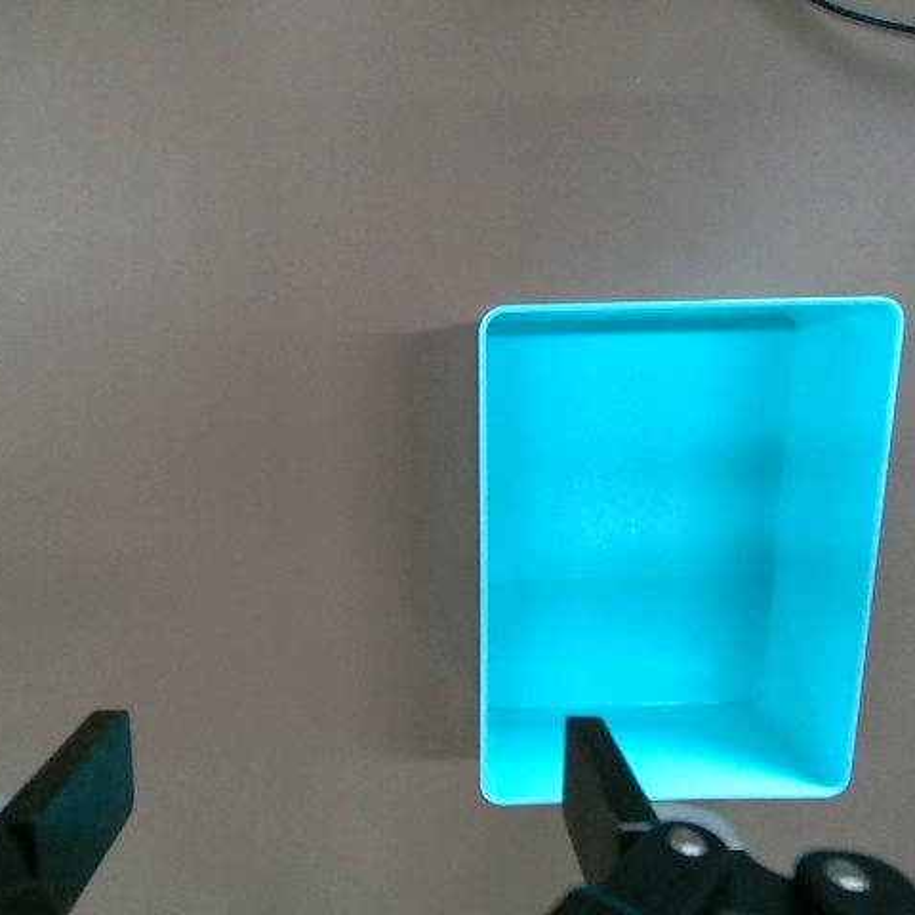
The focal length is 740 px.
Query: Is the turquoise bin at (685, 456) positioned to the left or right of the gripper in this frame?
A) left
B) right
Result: B
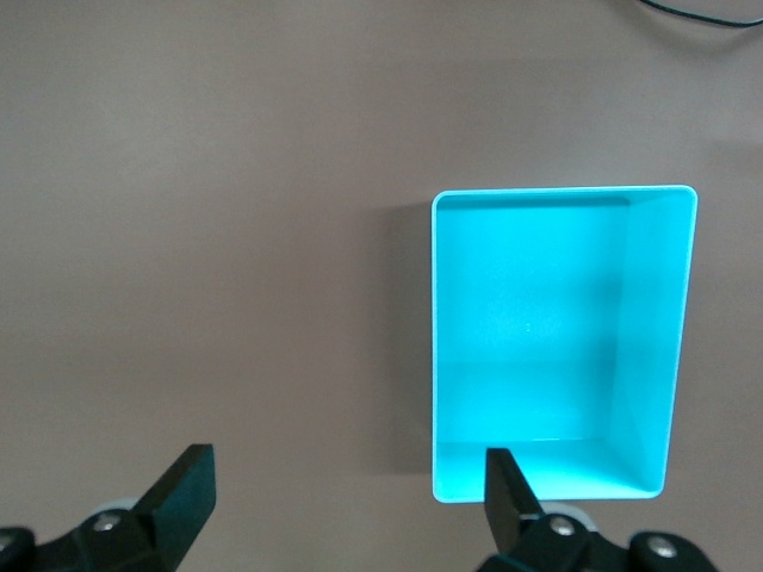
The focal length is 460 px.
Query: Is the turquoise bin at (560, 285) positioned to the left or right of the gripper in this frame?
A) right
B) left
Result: A
